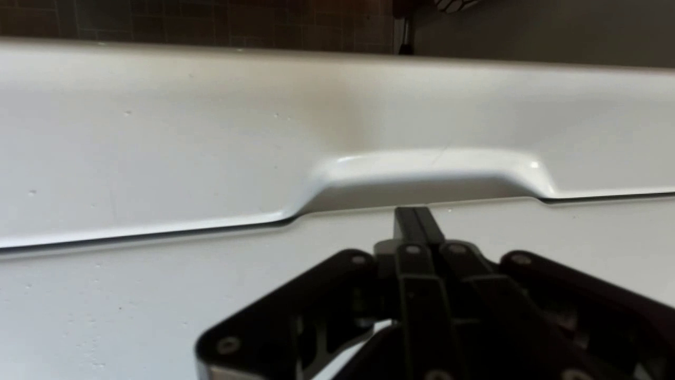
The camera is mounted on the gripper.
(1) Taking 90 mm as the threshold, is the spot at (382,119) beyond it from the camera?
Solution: yep
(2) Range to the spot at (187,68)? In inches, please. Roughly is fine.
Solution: approx. 6 in
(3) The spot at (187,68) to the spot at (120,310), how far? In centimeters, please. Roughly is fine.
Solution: approx. 11 cm
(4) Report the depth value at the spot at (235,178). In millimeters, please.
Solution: approx. 179 mm
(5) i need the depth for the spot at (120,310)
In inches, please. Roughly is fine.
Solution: approx. 7 in
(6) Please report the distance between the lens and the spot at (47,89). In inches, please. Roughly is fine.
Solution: approx. 6 in
